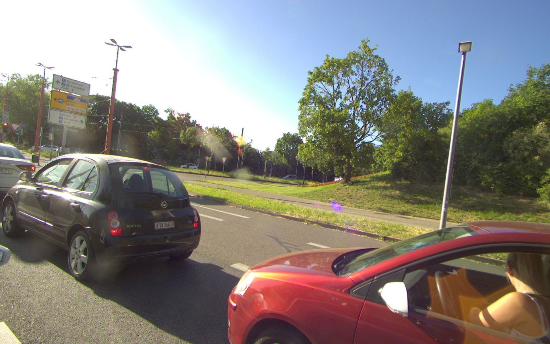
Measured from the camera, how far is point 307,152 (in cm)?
2223

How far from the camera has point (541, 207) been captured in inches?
581

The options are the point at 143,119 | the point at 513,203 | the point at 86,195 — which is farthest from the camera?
the point at 143,119

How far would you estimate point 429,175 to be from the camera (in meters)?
19.8

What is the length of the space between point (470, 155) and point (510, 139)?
7.45ft

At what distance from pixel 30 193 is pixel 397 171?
22.6 meters

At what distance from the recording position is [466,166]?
18.6 meters

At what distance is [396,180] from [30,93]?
274ft

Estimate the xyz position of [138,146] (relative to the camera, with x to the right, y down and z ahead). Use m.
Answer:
(-33.72, -7.78, 69.25)

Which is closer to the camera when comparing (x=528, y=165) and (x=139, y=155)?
(x=528, y=165)

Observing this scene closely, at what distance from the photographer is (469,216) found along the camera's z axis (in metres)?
14.9

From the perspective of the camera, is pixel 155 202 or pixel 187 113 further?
pixel 187 113

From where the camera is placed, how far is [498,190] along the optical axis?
649 inches

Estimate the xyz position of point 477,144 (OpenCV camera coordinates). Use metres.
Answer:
(14.42, -2.42, 20.24)

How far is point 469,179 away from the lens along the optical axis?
1797 centimetres

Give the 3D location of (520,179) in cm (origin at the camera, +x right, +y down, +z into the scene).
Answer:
(1426, -1, 1651)

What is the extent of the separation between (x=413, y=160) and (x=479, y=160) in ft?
12.6

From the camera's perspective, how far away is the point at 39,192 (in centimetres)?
426

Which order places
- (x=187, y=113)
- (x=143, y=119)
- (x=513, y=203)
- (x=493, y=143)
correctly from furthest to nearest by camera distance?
(x=187, y=113)
(x=143, y=119)
(x=493, y=143)
(x=513, y=203)

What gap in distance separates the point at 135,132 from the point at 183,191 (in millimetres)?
67908

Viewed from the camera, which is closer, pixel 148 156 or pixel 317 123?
pixel 317 123

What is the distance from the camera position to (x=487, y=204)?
15848 millimetres

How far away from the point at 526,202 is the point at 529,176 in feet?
5.11
